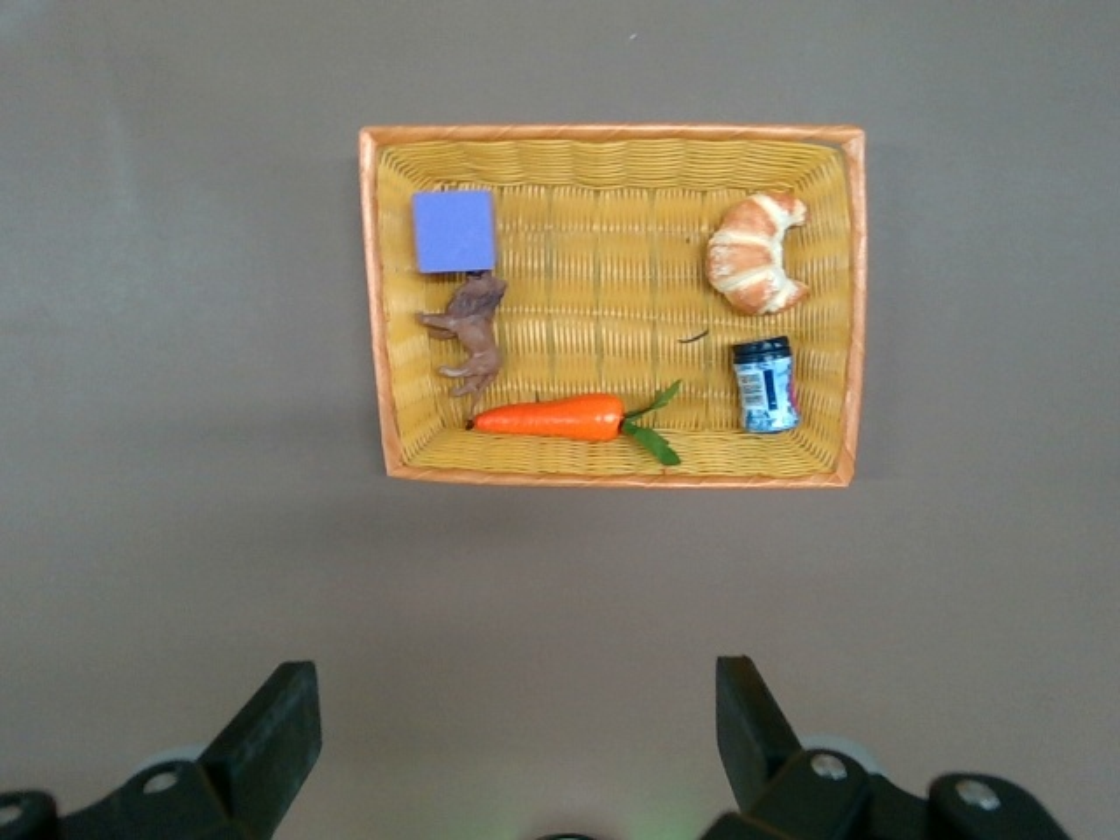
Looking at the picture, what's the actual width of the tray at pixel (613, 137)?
I'd say 390 millimeters.
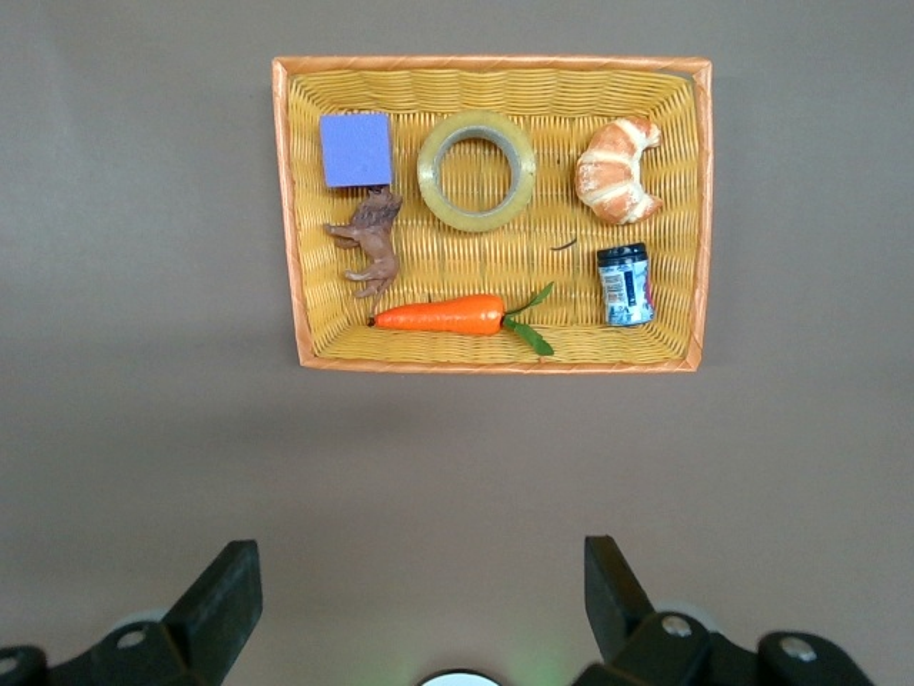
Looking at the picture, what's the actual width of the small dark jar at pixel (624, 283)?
I'd say 47 millimeters.
